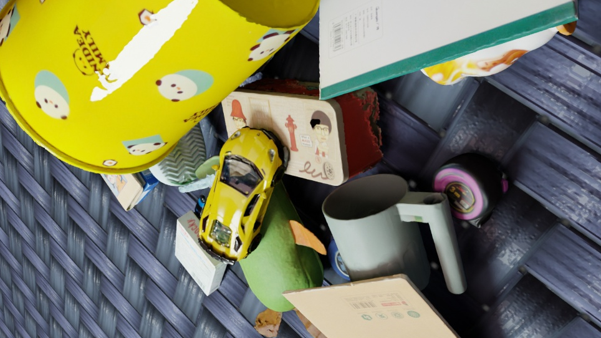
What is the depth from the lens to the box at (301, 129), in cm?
59.3
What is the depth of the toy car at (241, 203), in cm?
60.0
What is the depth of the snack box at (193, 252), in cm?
81.4
